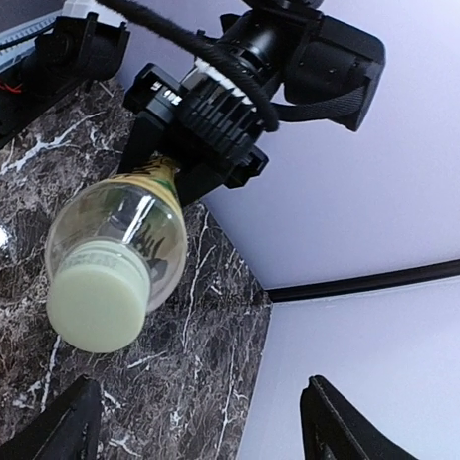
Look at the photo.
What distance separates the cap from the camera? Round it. 3in.
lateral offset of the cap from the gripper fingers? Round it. Left by 1in.
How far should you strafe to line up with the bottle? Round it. Left by 1in.
